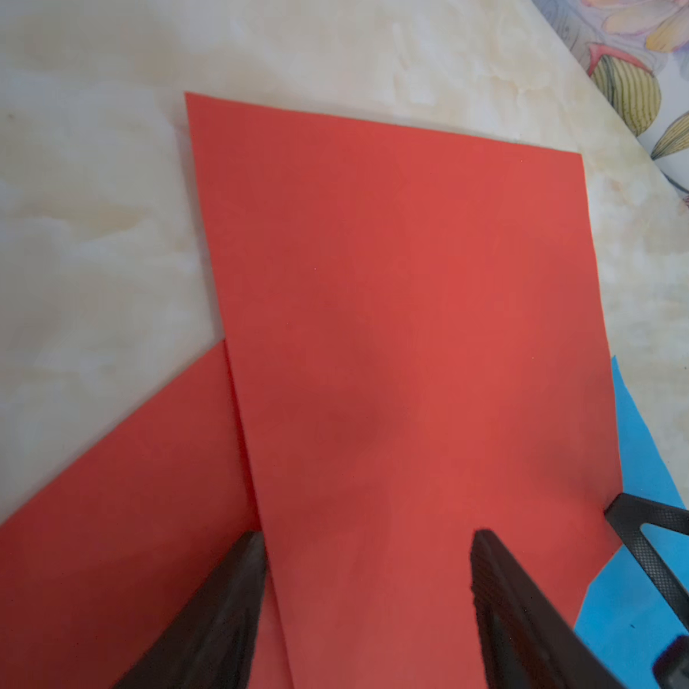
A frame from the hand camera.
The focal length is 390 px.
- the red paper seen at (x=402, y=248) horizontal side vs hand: right
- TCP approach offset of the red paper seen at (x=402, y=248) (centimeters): 6.4
